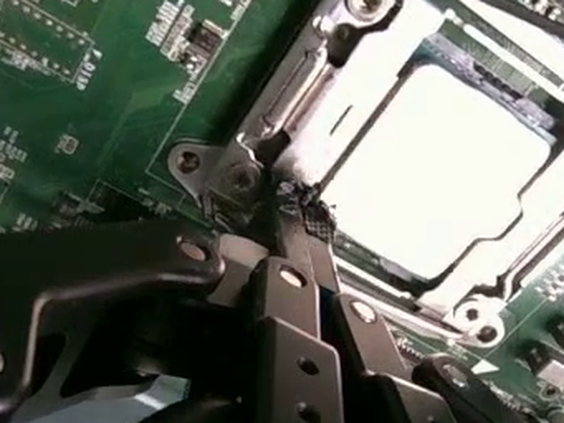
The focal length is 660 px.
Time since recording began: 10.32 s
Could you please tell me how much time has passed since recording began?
10.32 s
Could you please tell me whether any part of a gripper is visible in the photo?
Yes, dark gripper parts are visible at the bottom of the photo.
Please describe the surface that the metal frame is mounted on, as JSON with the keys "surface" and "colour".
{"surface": "circuit board", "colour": "green"}
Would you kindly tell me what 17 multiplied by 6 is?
102
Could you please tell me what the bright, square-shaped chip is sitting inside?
A metal socket frame
Does the gap between the lens and the point @ (366, 33) exceed 0.07 m?
Yes
how far is it the point @ (366, 33) to the green board @ (45, 60)
0.068 m
From the viewpoint of this shot, is the surface at (457, 370) under 0.3 m away?
Yes
Depth to the green board @ (45, 60), please.
0.142 m
